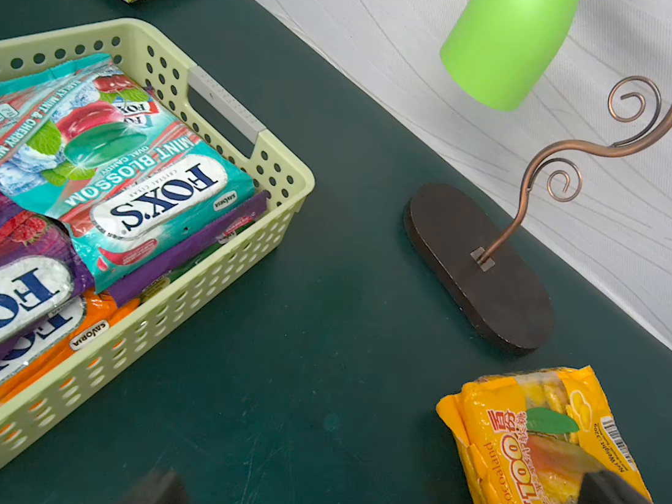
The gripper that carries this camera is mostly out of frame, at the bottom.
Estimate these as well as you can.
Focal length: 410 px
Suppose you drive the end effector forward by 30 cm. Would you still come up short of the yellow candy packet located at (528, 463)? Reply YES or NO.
NO

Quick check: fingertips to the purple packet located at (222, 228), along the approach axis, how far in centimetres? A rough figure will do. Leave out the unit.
25

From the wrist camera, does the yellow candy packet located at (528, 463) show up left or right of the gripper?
right

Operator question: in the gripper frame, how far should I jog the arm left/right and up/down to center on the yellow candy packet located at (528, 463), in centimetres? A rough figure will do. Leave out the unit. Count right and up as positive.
12, -20

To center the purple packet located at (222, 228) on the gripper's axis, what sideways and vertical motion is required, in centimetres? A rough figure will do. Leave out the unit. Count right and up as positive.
-13, -4

